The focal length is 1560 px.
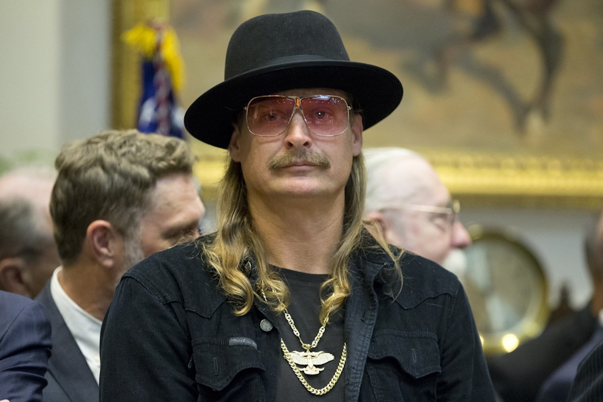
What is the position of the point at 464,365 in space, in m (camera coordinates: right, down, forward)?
(0.47, 0.47, 4.47)

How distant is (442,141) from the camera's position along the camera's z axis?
11758 mm

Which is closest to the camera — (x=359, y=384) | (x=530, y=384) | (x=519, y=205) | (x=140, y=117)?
(x=359, y=384)

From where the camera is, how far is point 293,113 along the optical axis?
14.5 ft

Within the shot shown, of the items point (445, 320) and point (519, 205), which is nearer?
point (445, 320)

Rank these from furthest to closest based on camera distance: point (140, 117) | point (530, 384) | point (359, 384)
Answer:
point (140, 117) → point (530, 384) → point (359, 384)

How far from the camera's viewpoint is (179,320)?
404cm

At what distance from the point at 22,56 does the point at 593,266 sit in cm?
404

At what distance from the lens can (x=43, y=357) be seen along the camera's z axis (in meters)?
4.43

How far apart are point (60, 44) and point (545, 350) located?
3.98m

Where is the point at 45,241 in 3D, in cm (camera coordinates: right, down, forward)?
(-102, 16, 619)

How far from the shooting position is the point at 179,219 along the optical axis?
5.49 meters

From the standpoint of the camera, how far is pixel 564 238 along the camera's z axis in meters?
12.2

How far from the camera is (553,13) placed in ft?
40.0

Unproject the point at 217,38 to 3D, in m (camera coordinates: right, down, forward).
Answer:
(-0.58, -1.14, 10.87)

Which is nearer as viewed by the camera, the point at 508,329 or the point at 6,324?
the point at 6,324

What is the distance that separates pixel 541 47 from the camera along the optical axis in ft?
40.0

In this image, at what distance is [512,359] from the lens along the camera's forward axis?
824 cm

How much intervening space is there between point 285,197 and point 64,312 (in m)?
1.20

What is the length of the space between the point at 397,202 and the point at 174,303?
2.84 m

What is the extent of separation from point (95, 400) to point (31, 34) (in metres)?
5.65

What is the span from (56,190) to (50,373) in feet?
2.80

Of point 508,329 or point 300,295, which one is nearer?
point 300,295
